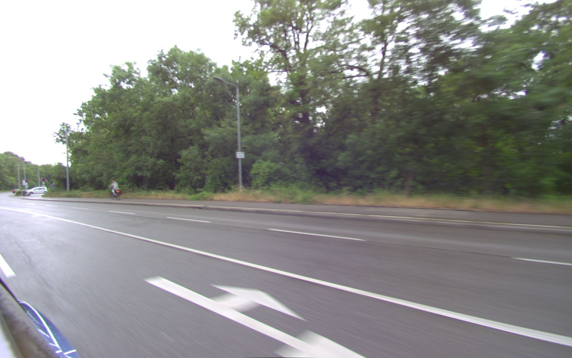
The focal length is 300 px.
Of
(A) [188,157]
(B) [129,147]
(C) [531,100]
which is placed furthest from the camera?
(B) [129,147]

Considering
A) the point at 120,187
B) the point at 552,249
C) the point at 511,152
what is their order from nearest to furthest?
the point at 552,249
the point at 511,152
the point at 120,187

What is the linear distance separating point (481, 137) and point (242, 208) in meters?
12.5

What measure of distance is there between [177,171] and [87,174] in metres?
14.2

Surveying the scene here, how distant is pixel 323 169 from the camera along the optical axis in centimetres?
1869

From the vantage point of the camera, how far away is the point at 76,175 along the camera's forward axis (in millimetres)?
40800

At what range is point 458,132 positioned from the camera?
1270cm

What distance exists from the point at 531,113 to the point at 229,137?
56.8ft

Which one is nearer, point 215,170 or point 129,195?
point 215,170

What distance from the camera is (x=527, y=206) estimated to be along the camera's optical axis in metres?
10.4

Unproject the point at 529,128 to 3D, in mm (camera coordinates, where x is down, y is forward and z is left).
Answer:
(-1775, 10901, -9099)

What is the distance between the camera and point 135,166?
30.1 metres

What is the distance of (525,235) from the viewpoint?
7.23 m

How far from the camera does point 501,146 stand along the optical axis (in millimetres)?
13606

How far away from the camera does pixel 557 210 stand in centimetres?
982

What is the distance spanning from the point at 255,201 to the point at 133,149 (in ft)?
60.4

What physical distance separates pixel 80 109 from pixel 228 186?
33957 mm

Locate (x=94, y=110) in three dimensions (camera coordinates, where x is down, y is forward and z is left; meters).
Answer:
(-8.85, 40.29, 25.30)

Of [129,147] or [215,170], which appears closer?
[215,170]

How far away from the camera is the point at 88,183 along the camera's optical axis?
3918cm

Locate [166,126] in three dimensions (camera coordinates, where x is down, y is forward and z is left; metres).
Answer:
(-4.88, 28.82, 11.16)

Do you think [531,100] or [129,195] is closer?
[531,100]

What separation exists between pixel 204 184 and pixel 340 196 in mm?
13749
